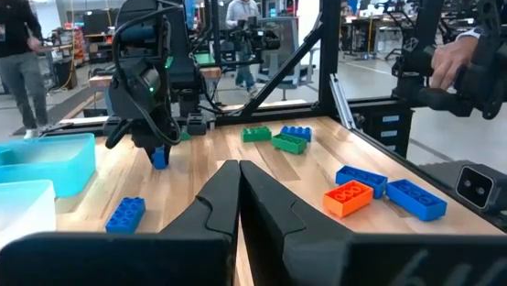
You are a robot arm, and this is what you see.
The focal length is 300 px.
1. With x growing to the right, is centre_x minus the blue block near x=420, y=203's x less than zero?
yes
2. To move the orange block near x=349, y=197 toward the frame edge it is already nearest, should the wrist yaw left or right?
left
